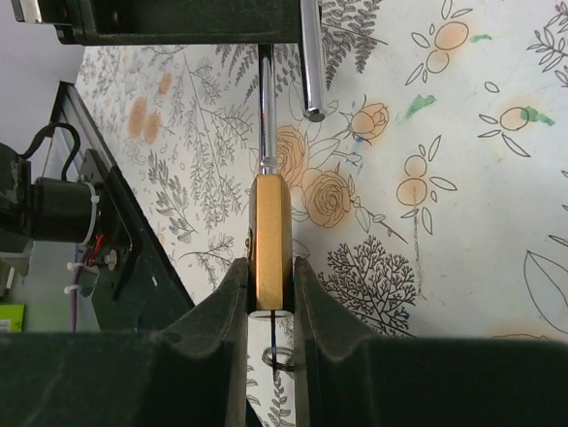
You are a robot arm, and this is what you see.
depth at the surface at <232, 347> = 0.068 m
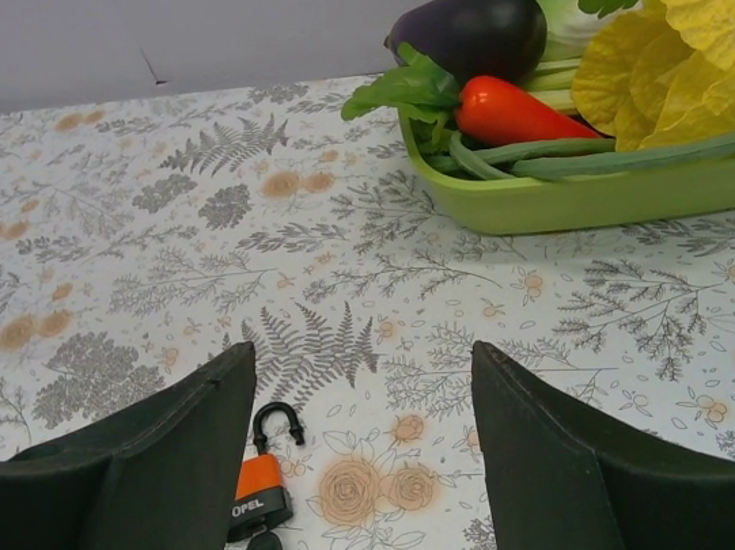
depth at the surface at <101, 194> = 0.605 m
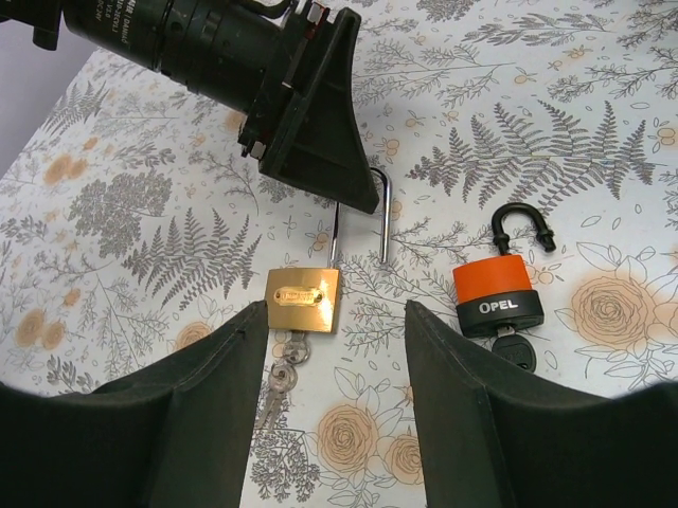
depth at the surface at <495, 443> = 0.062 m
